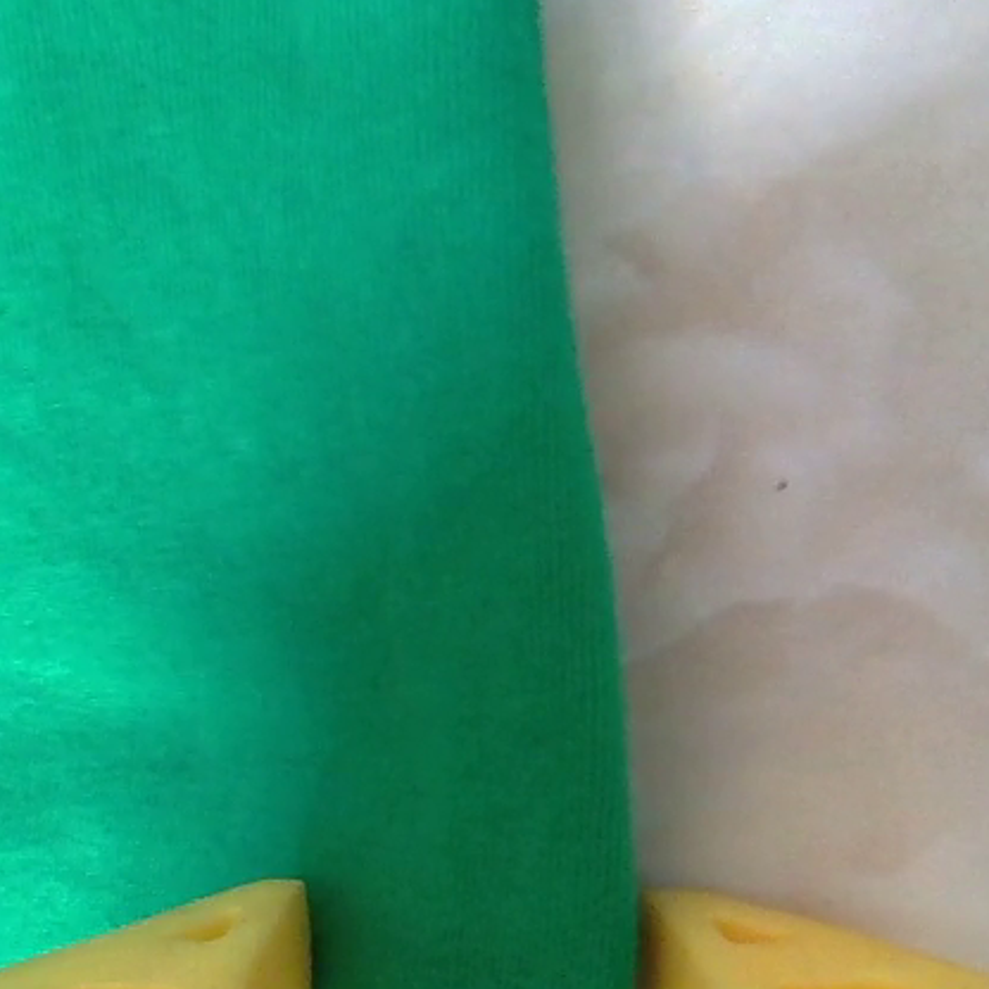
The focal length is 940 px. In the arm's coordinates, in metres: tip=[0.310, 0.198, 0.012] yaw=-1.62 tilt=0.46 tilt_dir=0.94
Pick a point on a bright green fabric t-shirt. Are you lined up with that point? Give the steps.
Bright green fabric t-shirt: at (162, 564)
Going straight down, the gripper lands at: (477, 926)
Gap right in the picture ≈ -0.030 m
Gap up in the picture ≈ 0.036 m
Picture right, in the arm's axes = (cos(yaw), sin(yaw)) = (cos(-1.62), sin(-1.62)) = (-0.049, -0.999)
Picture up, in the arm's axes = (-sin(yaw), cos(yaw)) = (0.999, -0.049)
Move = gap right × picture right + gap up × picture up = -0.030 × (-0.049, -0.999) + 0.036 × (0.999, -0.049) = (0.037, 0.028) m
Target = tip + move = (0.310, 0.198) + (0.037, 0.028) = (0.347, 0.226) m
Distance to move = √(0.037² + 0.028²) = 0.046 m
Lined up (within 0.02 m)? 0.046 ≥ 0.02, so no
